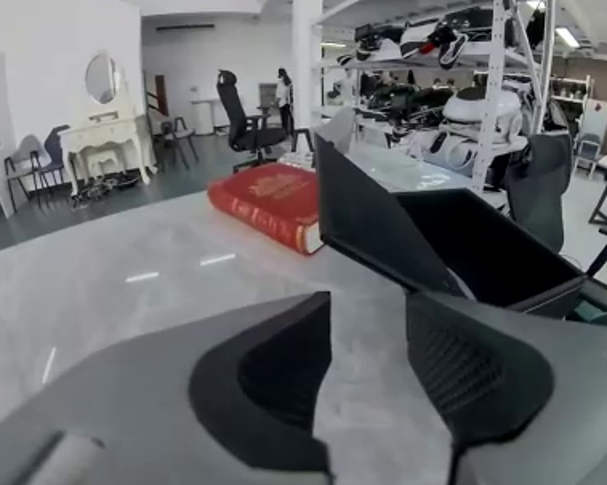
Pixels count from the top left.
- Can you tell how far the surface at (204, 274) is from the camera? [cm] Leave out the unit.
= 35.7
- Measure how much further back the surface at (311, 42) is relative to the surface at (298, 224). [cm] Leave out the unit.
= 157.6
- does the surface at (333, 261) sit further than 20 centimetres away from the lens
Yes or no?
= Yes
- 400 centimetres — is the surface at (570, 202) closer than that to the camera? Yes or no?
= Yes
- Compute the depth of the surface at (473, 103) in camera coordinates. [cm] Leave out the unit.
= 73.8
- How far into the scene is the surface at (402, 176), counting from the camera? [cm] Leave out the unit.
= 155.5
